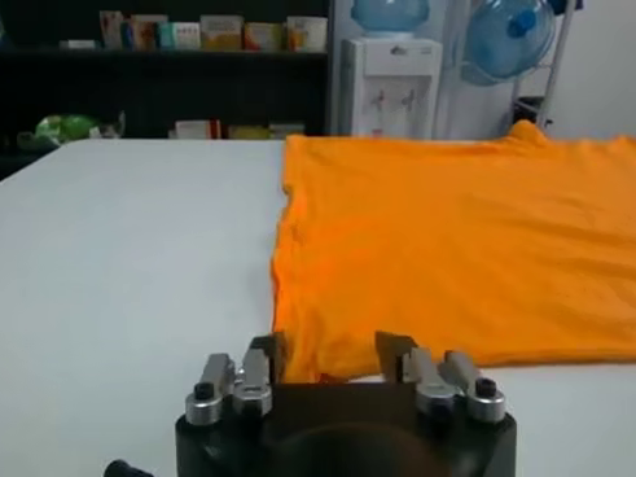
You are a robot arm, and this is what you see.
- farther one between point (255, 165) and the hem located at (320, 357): point (255, 165)
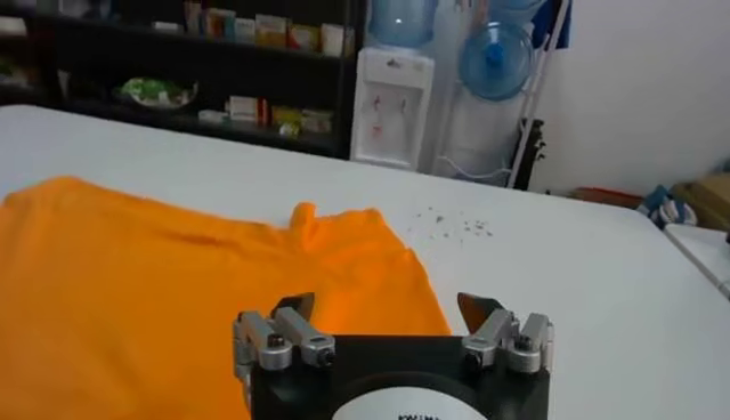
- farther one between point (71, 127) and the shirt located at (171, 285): point (71, 127)
